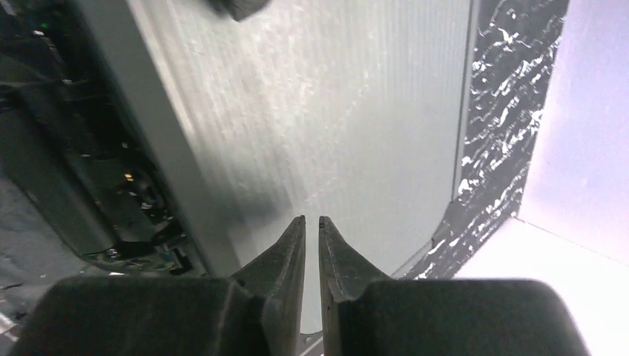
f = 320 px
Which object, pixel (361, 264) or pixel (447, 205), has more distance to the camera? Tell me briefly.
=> Pixel (447, 205), I'd say.
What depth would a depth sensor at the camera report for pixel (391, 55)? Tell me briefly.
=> Approximately 16.5 cm.
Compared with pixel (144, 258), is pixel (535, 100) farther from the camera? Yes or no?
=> yes
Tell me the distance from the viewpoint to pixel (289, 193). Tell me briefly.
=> It's roughly 15.6 cm from the lens.
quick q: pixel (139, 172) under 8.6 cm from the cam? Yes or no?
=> no
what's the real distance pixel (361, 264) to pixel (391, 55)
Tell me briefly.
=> Approximately 11.9 cm.
